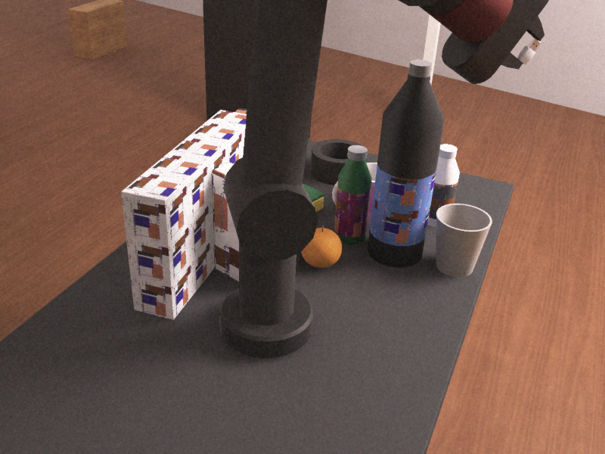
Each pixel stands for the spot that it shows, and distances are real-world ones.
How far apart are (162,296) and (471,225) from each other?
484 mm

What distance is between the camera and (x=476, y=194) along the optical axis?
1256mm

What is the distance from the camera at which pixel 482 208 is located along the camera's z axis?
120.9 cm

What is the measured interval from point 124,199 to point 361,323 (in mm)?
358

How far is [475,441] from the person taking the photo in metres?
1.531

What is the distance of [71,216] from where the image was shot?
90.63 inches

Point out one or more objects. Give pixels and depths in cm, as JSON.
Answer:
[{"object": "box", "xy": [178, 216], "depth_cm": 85.0}, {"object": "bottle", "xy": [353, 197], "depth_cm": 103.8}]

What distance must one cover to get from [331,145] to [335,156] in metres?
0.026

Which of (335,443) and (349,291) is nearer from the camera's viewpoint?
(335,443)

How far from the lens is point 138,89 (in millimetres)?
3397

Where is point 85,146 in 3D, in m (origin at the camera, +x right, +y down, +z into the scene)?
(-0.912, -0.339, 2.792)

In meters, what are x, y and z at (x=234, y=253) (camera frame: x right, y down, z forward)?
(-0.098, 0.038, 0.963)

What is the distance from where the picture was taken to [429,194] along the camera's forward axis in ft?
3.240

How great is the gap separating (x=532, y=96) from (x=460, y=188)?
2530 mm

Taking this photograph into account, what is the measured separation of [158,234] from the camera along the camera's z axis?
2.741 feet

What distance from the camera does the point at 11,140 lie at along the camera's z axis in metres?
2.811

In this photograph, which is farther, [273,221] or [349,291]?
[349,291]

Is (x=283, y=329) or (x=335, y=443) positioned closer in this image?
(x=335, y=443)
